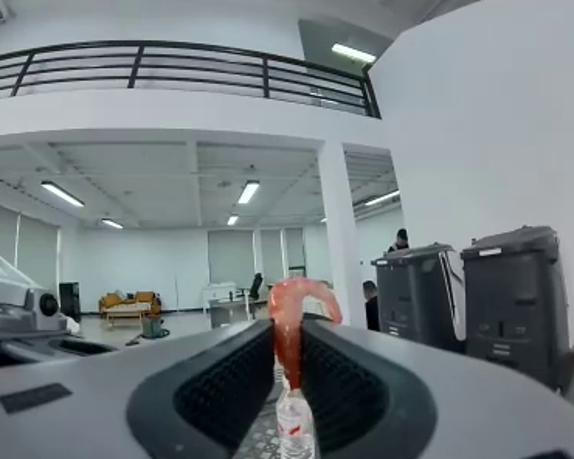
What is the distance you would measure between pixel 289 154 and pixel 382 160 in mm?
1649

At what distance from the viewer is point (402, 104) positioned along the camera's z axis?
92.69 inches

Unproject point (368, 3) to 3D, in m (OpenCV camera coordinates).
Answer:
(1.668, -4.520, 3.321)

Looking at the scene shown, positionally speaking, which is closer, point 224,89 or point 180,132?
point 180,132

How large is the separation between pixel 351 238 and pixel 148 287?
5.455 m

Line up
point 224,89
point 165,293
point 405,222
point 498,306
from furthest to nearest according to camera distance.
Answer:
point 165,293 > point 405,222 > point 224,89 > point 498,306

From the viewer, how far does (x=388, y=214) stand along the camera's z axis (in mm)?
5858

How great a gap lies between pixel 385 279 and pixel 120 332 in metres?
4.771

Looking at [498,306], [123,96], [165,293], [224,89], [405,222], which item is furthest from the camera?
[165,293]

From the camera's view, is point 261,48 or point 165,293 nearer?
point 261,48

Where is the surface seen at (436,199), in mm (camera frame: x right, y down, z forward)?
(1504, -276, 2097)

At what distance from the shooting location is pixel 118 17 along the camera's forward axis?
1926mm

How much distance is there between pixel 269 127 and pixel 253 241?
4484 mm

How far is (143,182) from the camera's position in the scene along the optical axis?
3.188 meters

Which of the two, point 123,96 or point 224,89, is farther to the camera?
point 224,89

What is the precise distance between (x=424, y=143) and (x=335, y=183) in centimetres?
106.9

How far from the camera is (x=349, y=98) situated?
291.7cm

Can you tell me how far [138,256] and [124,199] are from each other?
2.243m

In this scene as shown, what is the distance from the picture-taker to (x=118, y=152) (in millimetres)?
2339

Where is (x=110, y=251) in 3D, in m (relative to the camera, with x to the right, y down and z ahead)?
(-4.457, 0.666, 5.177)

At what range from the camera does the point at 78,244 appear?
4.844 m

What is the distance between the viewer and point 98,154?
230.4 cm

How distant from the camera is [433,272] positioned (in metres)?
1.594
